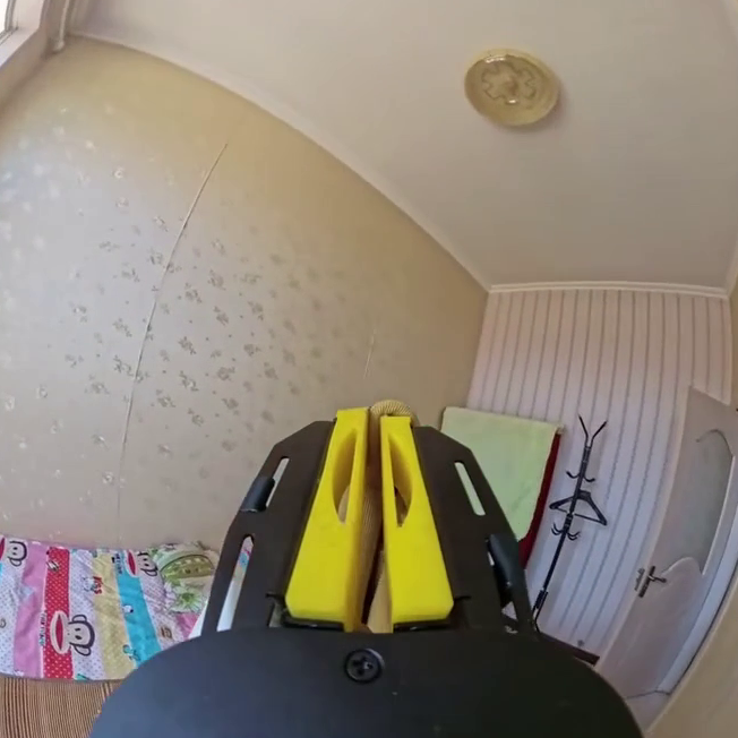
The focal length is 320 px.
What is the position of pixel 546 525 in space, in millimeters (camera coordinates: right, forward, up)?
(1490, 2196, -1264)

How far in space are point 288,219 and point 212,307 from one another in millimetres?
744

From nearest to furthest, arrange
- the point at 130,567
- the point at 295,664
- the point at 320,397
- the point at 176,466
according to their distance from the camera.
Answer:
1. the point at 295,664
2. the point at 130,567
3. the point at 176,466
4. the point at 320,397

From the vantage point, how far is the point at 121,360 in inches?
53.09

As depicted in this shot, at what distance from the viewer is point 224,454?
170.1cm

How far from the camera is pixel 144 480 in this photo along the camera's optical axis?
4.600 ft

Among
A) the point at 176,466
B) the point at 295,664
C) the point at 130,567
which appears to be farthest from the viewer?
the point at 176,466

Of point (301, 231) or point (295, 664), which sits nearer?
point (295, 664)

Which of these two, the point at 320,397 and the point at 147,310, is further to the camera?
the point at 320,397

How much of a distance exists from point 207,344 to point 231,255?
53.0 cm

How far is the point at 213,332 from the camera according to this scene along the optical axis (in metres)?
1.663

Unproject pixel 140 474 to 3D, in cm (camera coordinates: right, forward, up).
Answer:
(-123.0, 139.1, -51.8)

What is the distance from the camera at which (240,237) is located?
1.732m

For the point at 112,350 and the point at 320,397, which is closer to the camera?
the point at 112,350

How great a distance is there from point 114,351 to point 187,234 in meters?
0.726

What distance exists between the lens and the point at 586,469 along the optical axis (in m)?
2.119

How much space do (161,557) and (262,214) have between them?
6.589 feet

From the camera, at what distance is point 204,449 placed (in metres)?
1.625

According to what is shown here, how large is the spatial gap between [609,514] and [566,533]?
1.279 feet

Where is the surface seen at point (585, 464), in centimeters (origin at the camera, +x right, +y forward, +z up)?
(173.5, 211.1, -70.8)

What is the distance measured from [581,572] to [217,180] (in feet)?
12.308

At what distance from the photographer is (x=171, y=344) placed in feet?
4.985

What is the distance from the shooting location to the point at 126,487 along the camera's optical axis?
1.334 meters
